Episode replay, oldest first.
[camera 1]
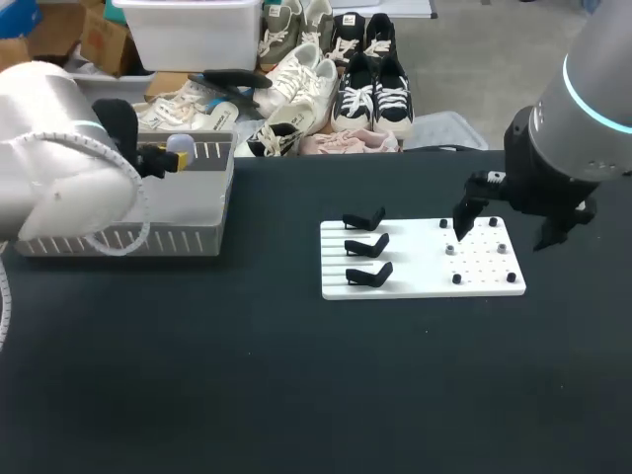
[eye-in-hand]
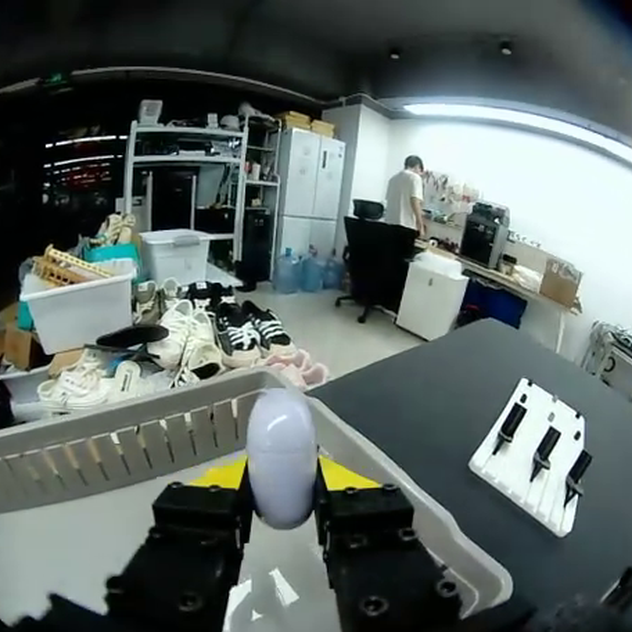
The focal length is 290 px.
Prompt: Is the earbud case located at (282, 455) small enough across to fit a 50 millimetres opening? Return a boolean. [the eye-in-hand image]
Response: True

